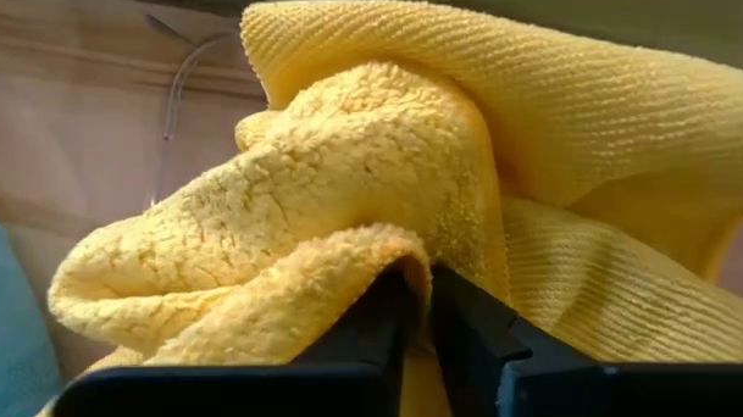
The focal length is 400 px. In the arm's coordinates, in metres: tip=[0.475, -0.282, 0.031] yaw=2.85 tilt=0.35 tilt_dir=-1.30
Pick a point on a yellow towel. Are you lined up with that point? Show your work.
Yellow towel: pixel (402, 259)
Spot straight below the gripper: (424, 283)
Error right in the picture: about -0.002 m
Error up in the picture: about 0.011 m
Picture right, in the arm's axes = (cos(yaw), sin(yaw)) = (cos(2.85), sin(2.85)) = (-0.958, 0.287)
Picture up, in the arm's axes = (-sin(yaw), cos(yaw)) = (-0.287, -0.958)
Move = error right * picture right + error up * picture up = -0.002 * (-0.958, 0.287) + 0.011 * (-0.287, -0.958) = (-0.001, -0.011) m
Goal = tip + move = (0.475, -0.282) + (-0.001, -0.011) = (0.474, -0.293) m
Length of the move = sqrt((-0.001)^2 + (-0.011)^2) = 0.011 m
Lined up (within 0.02 m)? 0.011 < 0.02, so yes
